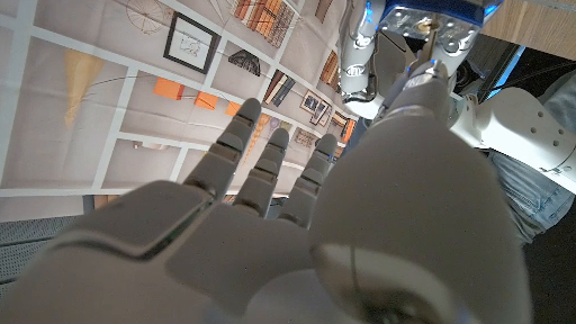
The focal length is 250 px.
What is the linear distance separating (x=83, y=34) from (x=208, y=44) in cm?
23.6

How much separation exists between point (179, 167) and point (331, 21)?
0.654 meters

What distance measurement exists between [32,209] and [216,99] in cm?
45.9

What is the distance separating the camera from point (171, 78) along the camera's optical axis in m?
0.620

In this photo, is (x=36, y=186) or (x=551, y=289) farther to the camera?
(x=551, y=289)

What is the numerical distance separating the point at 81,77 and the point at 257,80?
405 millimetres

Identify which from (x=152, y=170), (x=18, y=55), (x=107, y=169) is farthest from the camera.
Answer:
(x=152, y=170)

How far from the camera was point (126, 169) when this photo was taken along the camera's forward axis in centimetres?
66.9

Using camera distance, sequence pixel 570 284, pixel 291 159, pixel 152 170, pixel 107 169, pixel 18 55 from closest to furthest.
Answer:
pixel 18 55
pixel 107 169
pixel 152 170
pixel 291 159
pixel 570 284

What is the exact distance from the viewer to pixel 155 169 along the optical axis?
717mm

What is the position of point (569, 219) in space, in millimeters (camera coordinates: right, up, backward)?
(1695, -322, -1386)

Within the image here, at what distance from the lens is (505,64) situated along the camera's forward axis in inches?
59.93

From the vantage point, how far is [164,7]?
54.1cm

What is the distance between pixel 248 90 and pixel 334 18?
0.388m

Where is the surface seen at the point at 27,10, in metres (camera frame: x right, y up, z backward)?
(-0.418, 0.226, -0.437)

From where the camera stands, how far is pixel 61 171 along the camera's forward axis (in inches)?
23.00

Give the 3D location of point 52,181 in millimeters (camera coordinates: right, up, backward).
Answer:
(-509, -39, -585)

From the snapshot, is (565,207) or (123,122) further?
(565,207)

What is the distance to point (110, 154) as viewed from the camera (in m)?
0.629

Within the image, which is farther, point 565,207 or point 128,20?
point 565,207

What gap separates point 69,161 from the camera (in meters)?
0.584

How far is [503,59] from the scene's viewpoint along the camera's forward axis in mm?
1518

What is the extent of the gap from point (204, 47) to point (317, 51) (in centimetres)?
40.4
